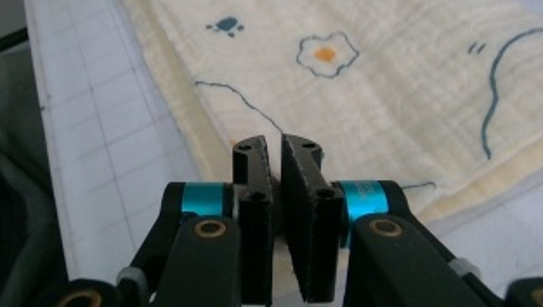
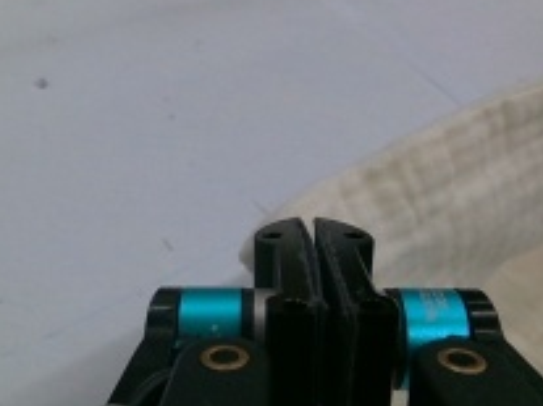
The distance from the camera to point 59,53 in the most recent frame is 11 in.
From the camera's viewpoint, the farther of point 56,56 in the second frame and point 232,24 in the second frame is point 232,24 in the second frame.
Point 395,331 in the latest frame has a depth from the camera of 3 in.
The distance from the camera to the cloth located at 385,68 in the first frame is 7 in.
